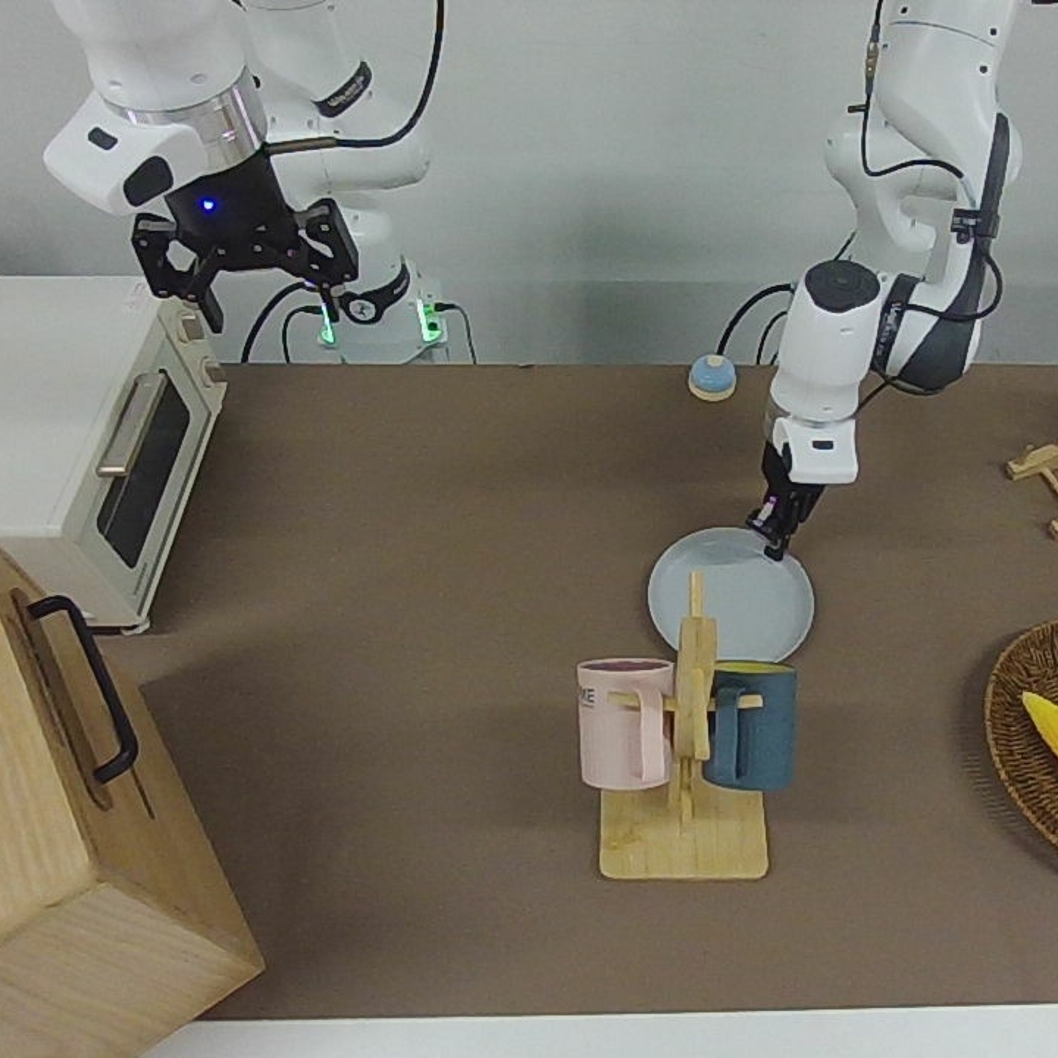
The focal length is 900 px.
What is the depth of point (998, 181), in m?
0.834
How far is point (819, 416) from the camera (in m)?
0.873
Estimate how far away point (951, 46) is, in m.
0.801
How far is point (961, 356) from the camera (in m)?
0.870
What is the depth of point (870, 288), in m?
0.811
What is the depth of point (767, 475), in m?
0.959
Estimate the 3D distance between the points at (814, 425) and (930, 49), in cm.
34.8
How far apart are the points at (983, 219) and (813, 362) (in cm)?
21.0
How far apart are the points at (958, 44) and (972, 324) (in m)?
0.245
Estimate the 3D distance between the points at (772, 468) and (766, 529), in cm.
6.8
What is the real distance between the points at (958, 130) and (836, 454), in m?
0.314
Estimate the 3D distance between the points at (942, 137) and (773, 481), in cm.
36.2
